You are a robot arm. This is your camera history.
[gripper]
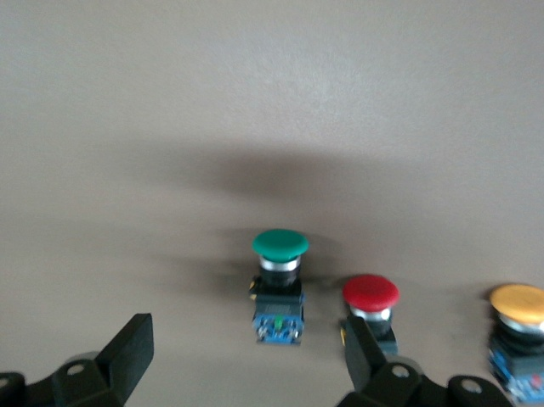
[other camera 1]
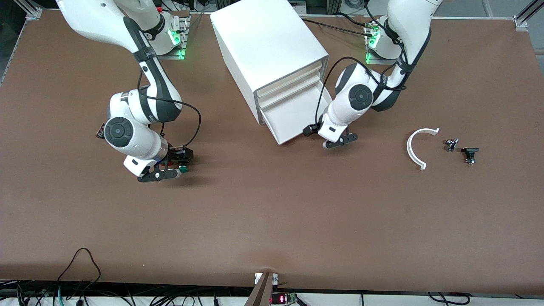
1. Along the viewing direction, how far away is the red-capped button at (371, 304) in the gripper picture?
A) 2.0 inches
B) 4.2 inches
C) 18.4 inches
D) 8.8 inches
D
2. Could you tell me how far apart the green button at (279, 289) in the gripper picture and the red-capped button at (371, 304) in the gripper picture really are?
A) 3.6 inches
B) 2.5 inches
B
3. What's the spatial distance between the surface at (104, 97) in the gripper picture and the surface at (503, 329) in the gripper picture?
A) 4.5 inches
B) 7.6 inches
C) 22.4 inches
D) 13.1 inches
D
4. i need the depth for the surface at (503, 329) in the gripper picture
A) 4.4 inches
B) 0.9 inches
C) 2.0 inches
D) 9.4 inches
D
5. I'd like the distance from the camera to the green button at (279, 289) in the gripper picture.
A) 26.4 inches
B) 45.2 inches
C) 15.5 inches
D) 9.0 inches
D
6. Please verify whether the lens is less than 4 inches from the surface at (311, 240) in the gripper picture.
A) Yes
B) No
B
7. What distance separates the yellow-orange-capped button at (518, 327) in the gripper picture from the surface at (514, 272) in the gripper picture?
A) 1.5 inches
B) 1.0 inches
A
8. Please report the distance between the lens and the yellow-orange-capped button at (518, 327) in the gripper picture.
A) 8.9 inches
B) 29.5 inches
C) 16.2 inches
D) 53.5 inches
A
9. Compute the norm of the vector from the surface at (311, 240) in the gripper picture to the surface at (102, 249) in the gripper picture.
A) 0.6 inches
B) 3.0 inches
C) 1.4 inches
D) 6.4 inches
D
